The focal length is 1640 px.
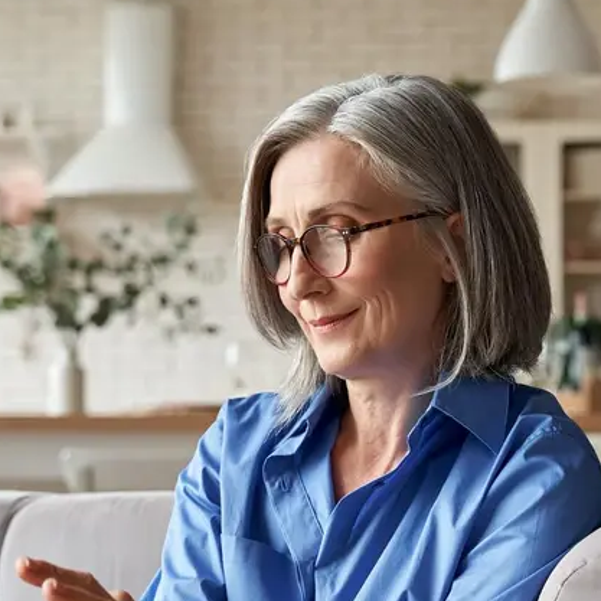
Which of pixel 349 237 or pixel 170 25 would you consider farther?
pixel 170 25

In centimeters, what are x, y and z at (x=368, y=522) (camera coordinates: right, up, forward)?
(7, -22, 162)

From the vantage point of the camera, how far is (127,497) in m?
2.16

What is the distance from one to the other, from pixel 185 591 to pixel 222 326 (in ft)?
20.2

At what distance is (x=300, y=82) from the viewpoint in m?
7.93

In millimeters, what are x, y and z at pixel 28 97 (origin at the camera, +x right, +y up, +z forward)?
(-1326, 988, 8000)

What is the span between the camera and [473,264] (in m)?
1.67

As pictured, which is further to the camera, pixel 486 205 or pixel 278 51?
pixel 278 51

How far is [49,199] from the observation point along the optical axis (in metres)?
7.90

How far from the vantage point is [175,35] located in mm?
7982

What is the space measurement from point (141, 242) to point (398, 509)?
632cm

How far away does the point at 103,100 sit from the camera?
804cm

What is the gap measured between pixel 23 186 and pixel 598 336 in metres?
3.31

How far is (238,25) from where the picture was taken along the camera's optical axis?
7974 mm

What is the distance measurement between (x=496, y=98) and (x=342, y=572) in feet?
20.3

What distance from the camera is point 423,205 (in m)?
1.67

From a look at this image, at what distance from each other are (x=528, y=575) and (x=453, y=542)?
0.34 ft

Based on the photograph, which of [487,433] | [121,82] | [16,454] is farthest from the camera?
[121,82]

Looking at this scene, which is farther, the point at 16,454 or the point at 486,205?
the point at 16,454

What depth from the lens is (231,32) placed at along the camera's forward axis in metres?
7.97

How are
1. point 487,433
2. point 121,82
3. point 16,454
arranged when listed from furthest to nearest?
point 121,82 → point 16,454 → point 487,433

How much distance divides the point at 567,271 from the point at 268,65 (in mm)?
1736

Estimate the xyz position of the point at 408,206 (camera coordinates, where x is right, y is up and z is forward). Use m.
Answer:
(0.11, 0.09, 1.67)
